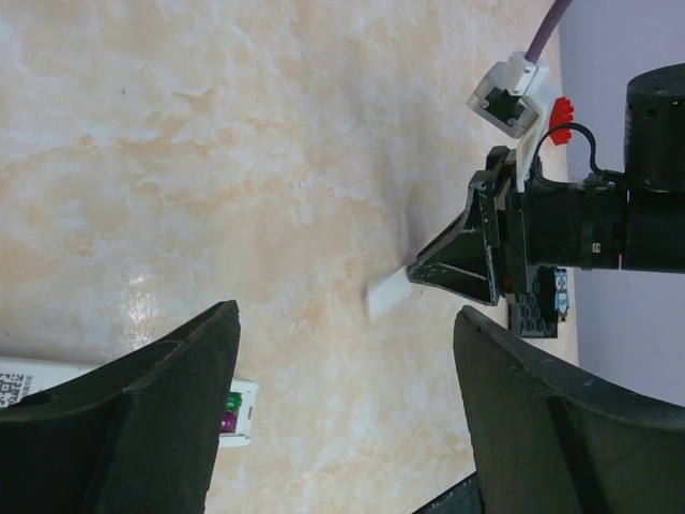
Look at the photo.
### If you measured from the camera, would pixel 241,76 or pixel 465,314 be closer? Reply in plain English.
Pixel 465,314, it seems.

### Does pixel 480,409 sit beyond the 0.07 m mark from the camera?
yes

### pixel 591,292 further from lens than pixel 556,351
yes

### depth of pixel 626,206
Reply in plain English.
Pixel 626,206 sits about 0.279 m away.

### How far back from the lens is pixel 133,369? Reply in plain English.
The depth is 0.090 m.

